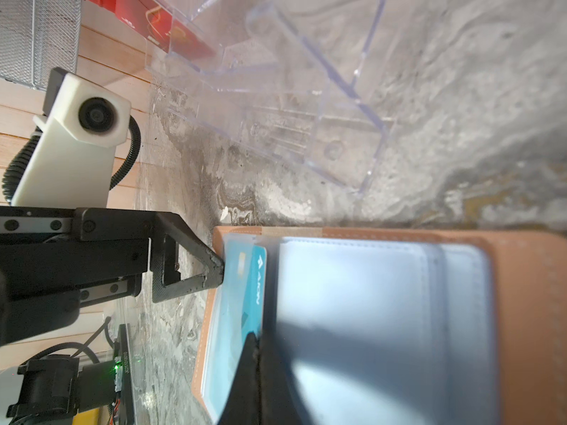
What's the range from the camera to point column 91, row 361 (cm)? I'd estimate 40.9 cm.
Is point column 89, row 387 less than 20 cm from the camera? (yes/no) No.
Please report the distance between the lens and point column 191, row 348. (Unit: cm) Looks like 19.1 cm.
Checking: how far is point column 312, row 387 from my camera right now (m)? It's about 0.081 m away.
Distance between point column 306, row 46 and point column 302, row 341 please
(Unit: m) Straight line: 0.121 m.
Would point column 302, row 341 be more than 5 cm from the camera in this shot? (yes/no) Yes.
